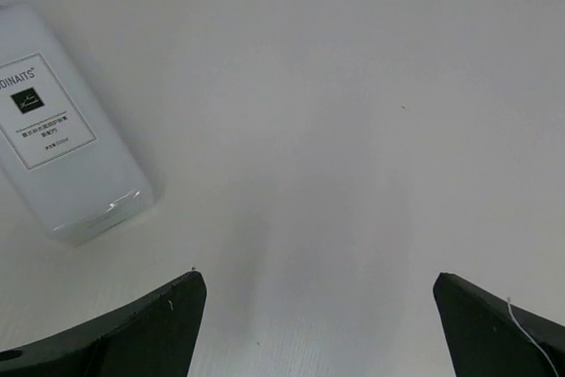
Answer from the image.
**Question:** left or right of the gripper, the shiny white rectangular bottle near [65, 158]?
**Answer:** Left

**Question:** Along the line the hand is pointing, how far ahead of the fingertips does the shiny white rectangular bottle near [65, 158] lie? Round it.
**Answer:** ~14 centimeters

